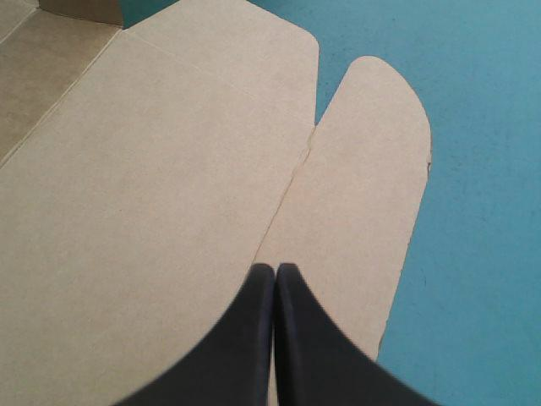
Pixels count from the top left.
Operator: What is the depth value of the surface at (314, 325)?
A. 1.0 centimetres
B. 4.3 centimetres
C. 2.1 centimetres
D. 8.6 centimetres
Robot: D
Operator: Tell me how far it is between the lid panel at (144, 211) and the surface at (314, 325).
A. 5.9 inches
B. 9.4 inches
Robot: B
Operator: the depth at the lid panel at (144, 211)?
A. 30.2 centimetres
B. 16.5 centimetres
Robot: A
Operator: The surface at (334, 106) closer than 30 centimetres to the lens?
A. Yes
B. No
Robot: B
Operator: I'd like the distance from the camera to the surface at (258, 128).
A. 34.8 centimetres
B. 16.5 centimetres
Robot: A
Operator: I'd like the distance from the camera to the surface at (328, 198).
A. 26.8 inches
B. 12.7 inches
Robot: B
